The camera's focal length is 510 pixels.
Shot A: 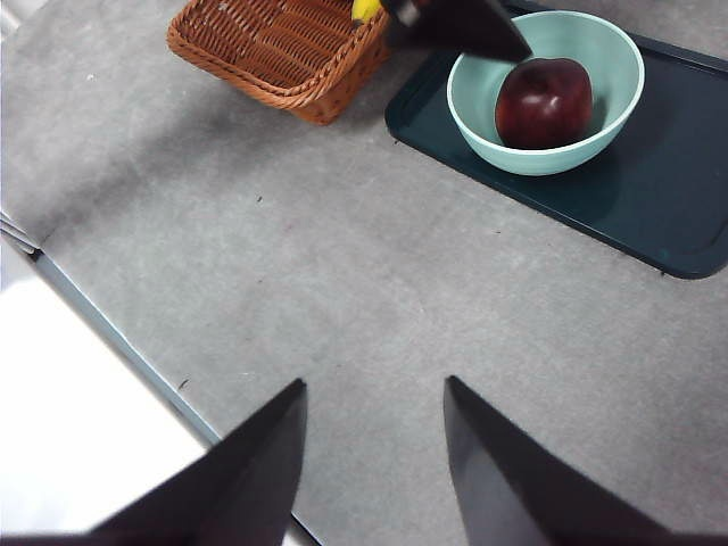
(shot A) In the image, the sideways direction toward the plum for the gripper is right.
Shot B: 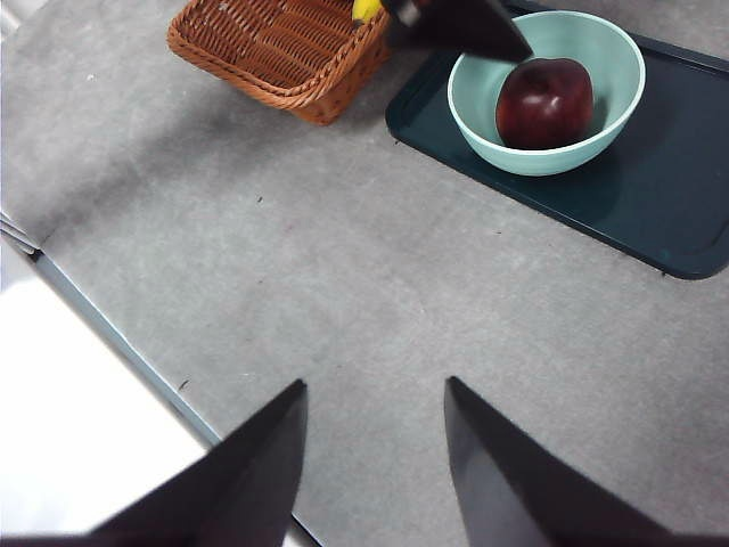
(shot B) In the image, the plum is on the right.
